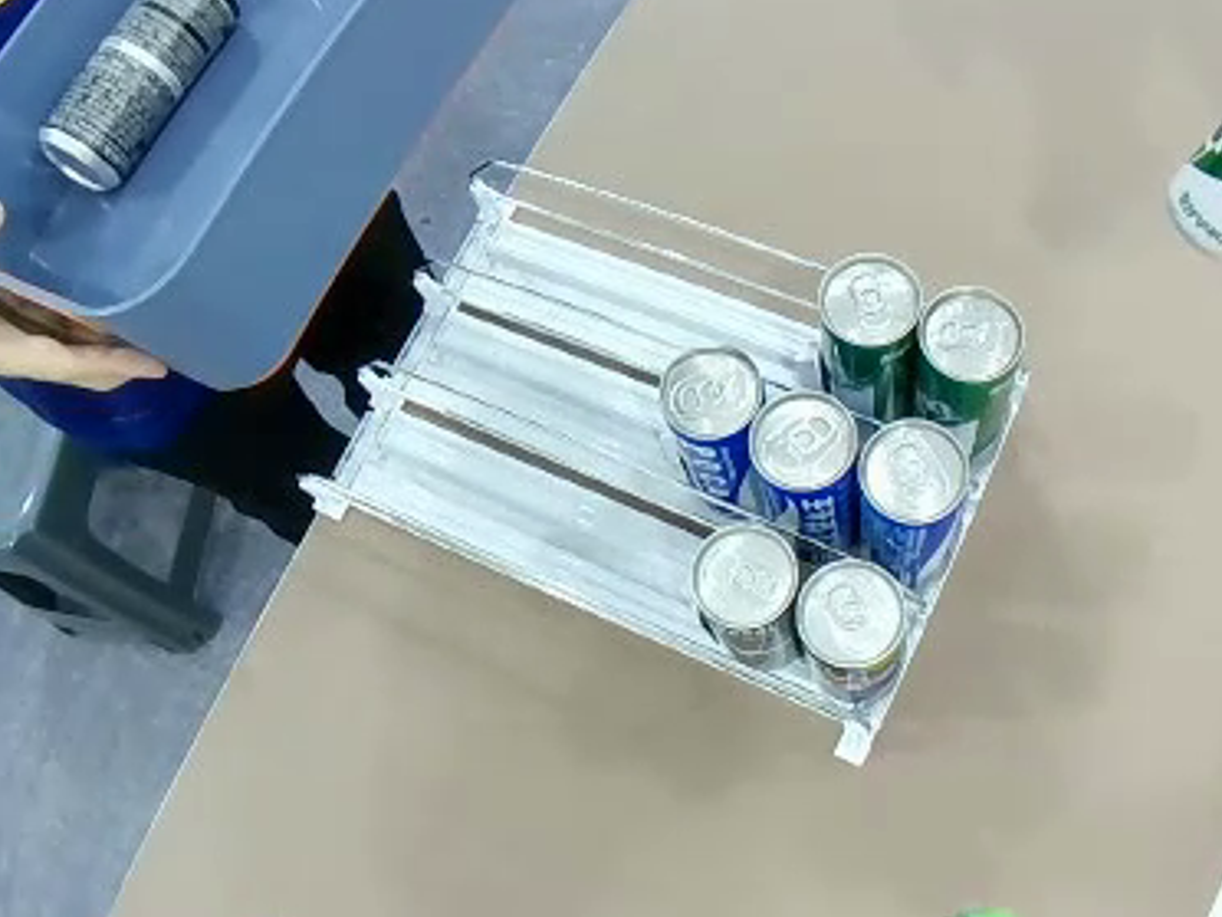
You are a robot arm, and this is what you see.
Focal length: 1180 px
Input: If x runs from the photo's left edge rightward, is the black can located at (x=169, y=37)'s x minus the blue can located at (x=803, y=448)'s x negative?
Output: yes
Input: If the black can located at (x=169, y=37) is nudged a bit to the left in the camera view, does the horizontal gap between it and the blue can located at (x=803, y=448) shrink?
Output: no
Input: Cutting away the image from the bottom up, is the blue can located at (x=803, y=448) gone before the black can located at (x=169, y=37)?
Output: yes
